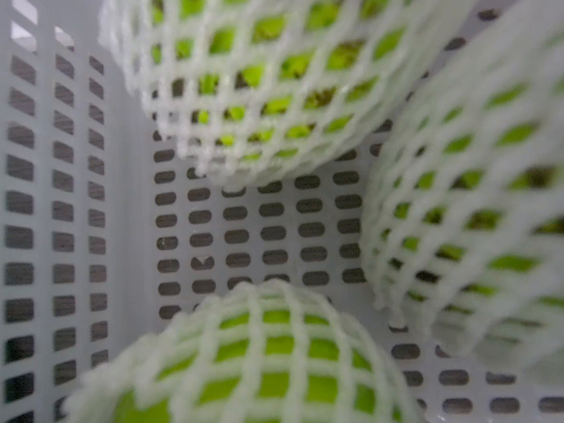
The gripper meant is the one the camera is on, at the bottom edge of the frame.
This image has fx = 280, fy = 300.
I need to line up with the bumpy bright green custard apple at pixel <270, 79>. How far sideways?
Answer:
Right 0.4 cm
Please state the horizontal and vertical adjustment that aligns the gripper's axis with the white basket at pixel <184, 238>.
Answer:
Left 2.9 cm and up 3.8 cm
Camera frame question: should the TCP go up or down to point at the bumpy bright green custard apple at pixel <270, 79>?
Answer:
Up
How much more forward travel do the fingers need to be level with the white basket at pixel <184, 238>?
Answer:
About 4.7 cm
